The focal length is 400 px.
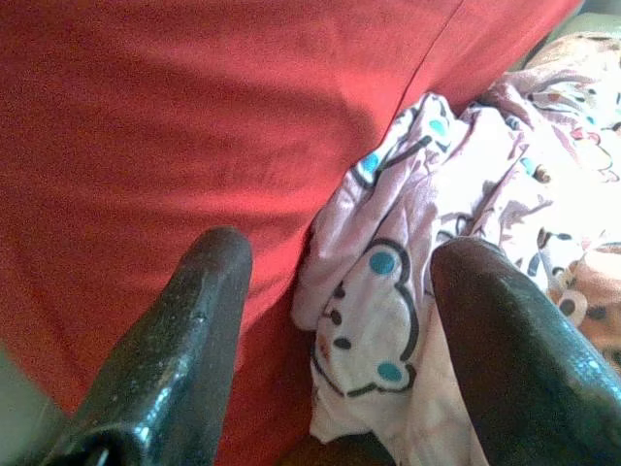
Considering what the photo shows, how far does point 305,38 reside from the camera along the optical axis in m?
0.140

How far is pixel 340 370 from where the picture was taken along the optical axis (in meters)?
0.462

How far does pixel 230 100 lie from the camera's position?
137mm

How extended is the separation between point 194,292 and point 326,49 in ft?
0.397

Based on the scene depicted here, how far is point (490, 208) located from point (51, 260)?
415mm

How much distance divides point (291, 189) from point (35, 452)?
0.479m

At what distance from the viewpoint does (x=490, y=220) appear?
0.430m

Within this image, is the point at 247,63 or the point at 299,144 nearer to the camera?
the point at 247,63

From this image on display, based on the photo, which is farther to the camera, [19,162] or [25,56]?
[19,162]

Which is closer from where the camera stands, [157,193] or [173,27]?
[173,27]

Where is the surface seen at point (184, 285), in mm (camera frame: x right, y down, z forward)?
(-23, 10, 72)

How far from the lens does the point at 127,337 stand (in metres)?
0.064

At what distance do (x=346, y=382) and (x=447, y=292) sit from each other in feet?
1.315

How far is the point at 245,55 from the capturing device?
127mm

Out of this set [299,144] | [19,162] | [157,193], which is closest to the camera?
[19,162]

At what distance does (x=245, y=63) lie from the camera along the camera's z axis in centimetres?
12.9

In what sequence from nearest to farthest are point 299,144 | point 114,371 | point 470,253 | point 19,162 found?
point 114,371, point 470,253, point 19,162, point 299,144

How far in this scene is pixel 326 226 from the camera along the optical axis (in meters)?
0.420

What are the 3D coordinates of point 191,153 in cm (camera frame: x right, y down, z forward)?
(-4.4, -3.0, 14.5)

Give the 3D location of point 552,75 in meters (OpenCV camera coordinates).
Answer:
(0.511, -0.334, 0.807)

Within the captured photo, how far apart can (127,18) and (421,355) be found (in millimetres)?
397

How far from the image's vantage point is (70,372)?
0.835 feet

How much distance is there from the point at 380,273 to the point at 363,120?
0.220m
